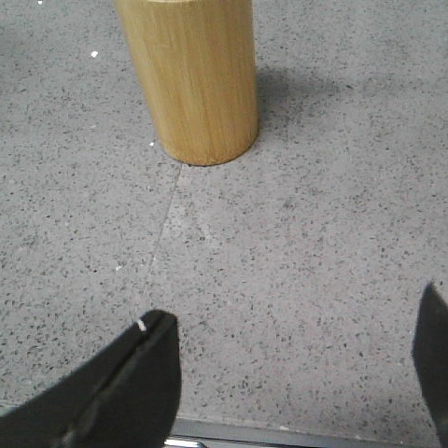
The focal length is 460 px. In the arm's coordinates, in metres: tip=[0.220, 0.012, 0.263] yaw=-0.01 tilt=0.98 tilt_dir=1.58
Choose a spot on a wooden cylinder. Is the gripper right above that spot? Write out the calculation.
Wooden cylinder: at (188, 80)
Where the gripper would land: (305, 446)
Offset right in the image: about -0.064 m
Offset up in the image: about 0.187 m
Image right, in the arm's axes = (cos(yaw), sin(yaw)) = (cos(-0.01), sin(-0.01)) = (1.000, -0.010)
Image up, in the arm's axes = (-sin(yaw), cos(yaw)) = (0.010, 1.000)
Move = offset right * image right + offset up * image up = -0.064 * (1.000, -0.010) + 0.187 * (0.010, 1.000) = (-0.062, 0.188) m
New position = tip + move = (0.220, 0.012) + (-0.062, 0.188) = (0.158, 0.200) m
Distance to move = sqrt((-0.062)^2 + 0.188^2) = 0.198 m
Lined up (within 0.02 m)? 0.198 >= 0.02, so no
